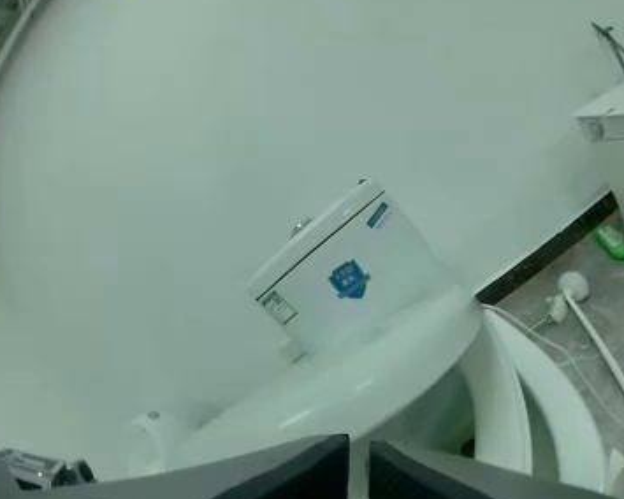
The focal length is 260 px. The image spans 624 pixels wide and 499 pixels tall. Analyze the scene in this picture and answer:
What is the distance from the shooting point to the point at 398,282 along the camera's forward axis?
1.581 ft

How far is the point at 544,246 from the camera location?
80.4cm

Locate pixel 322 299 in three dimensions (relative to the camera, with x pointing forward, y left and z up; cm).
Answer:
(50.6, -1.9, -9.5)

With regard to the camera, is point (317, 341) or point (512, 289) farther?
point (512, 289)

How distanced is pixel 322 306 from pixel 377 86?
0.713 metres

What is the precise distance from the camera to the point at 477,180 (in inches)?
31.73

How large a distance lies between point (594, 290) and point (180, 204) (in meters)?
1.422

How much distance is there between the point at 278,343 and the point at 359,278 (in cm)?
63.8

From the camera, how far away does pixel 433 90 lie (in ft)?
2.530

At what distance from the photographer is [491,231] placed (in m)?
0.830

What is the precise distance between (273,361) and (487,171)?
1074 millimetres

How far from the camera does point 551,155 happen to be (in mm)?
741

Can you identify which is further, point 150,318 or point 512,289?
point 150,318

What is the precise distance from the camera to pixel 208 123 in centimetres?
87.2

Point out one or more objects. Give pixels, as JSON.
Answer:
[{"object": "seat", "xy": [556, 408]}]

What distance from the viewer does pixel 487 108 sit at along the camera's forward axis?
75.4cm

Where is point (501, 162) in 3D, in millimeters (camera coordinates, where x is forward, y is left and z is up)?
(781, -631, 333)

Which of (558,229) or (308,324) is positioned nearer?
(308,324)
